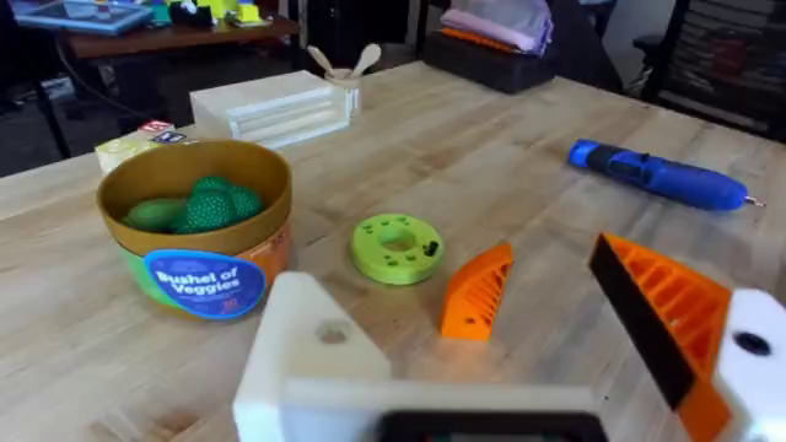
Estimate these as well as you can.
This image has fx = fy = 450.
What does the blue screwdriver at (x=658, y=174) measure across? 44 mm.
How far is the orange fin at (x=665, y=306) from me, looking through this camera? 132 mm.
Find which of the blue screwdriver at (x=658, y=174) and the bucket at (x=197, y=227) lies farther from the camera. The blue screwdriver.
